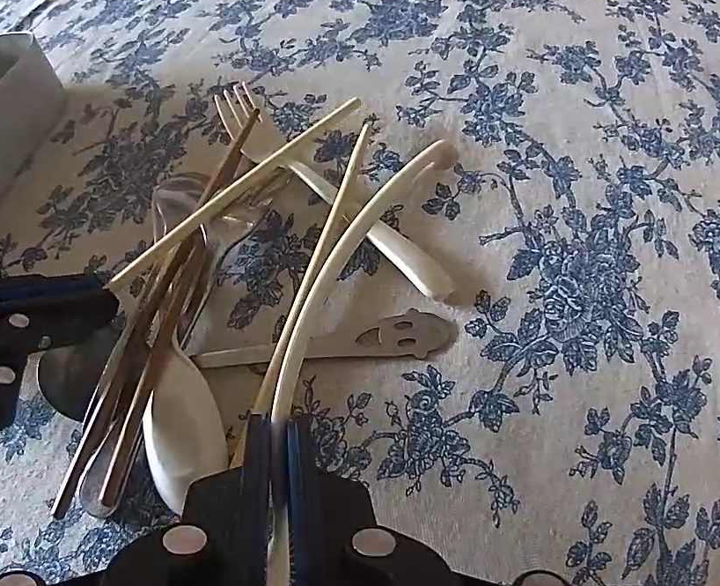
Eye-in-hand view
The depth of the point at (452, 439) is 18.9 centimetres.
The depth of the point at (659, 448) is 18.0 centimetres.
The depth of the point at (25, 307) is 15.9 centimetres.
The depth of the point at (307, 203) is 24.6 centimetres.
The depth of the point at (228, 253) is 23.4 centimetres.
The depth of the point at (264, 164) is 24.2 centimetres.
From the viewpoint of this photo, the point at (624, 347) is 20.2 centimetres away.
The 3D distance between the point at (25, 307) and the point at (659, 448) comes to 23.7 centimetres.
